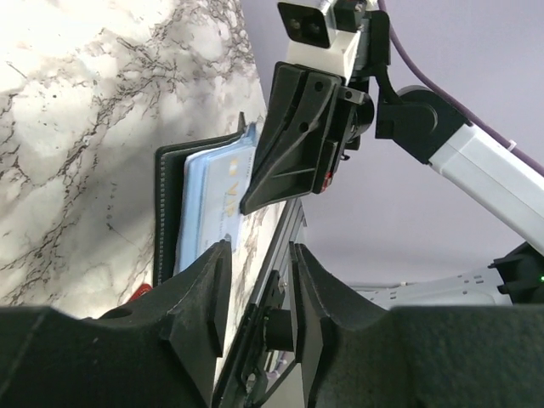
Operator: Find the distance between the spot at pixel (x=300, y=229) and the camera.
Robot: Approx. 757 mm
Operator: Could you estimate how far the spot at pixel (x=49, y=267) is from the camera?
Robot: Approx. 208 mm
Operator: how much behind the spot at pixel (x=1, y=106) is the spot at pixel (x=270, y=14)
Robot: Approx. 333 mm
